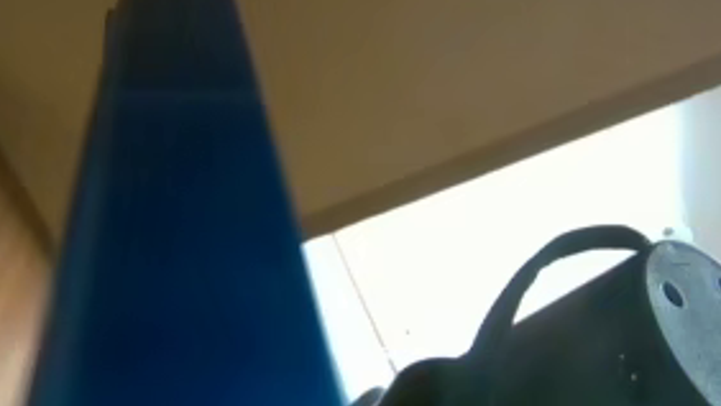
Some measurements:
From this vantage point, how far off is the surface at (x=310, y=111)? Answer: 88.4 centimeters.
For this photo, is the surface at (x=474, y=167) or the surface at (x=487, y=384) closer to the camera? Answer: The surface at (x=487, y=384).
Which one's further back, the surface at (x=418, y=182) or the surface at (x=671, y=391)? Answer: The surface at (x=418, y=182).
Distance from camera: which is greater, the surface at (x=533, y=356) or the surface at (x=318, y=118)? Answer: The surface at (x=318, y=118).
